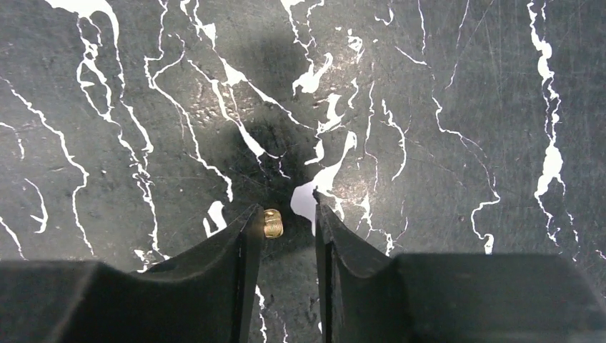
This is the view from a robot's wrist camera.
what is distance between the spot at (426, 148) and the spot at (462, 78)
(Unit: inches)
1.5
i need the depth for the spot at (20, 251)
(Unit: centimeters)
15.2
